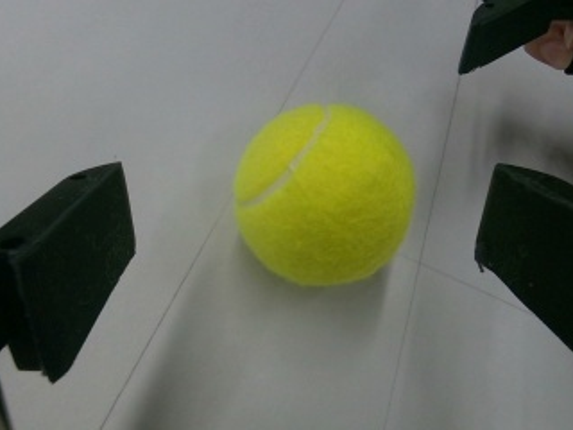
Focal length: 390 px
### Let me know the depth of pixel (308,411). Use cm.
Pixel (308,411) sits about 14.1 cm away.

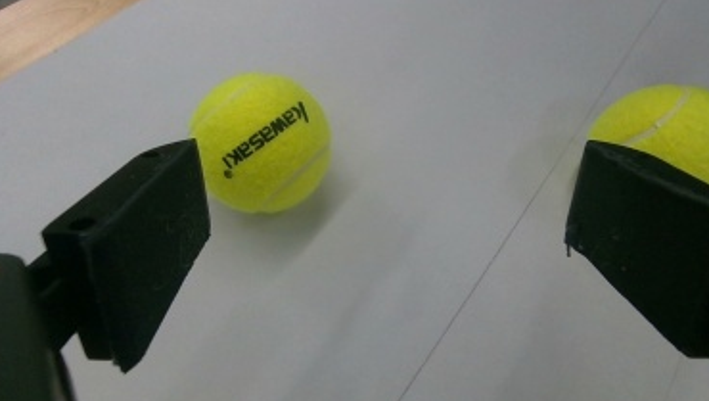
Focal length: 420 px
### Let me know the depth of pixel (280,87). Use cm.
Pixel (280,87) sits about 18.1 cm away.

